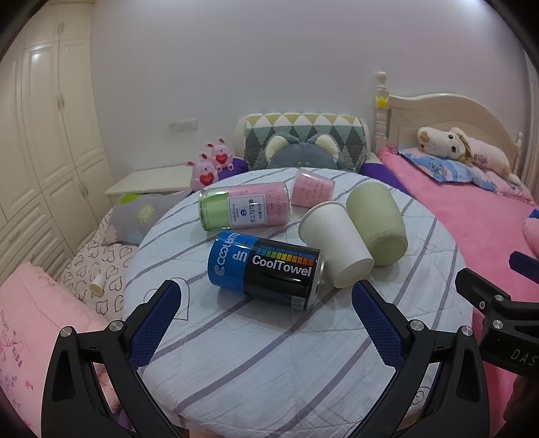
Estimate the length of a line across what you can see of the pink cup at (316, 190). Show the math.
True span ≈ 6.9 cm
Edges: (292, 186), (333, 194)
Span in the image = √((333 - 292)² + (194 - 186)²) = 42 px
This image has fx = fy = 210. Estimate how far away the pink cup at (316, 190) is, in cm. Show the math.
Distance = focal length · true span / span in the image = 210 · 6.9 / 42 = 34.5 cm
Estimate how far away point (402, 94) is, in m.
0.885
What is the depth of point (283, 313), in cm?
20.1
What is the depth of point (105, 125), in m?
1.295
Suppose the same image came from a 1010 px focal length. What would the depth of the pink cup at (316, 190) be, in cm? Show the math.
Distance = focal length · true span / span in the image = 1010 · 6.9 / 42 = 165.9 cm
